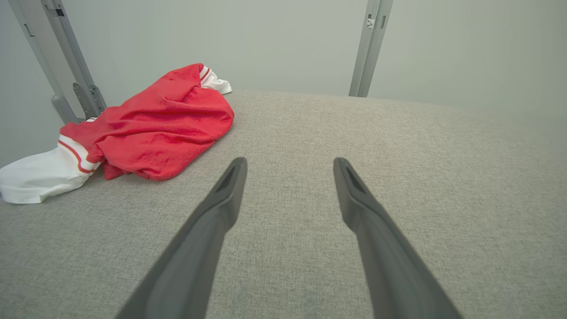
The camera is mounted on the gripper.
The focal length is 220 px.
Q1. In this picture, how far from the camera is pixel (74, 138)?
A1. roughly 0.283 meters

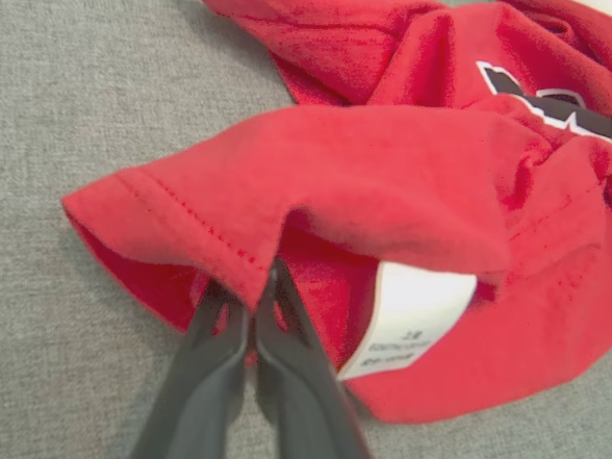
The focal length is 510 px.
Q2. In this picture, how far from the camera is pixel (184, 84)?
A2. roughly 0.160 meters

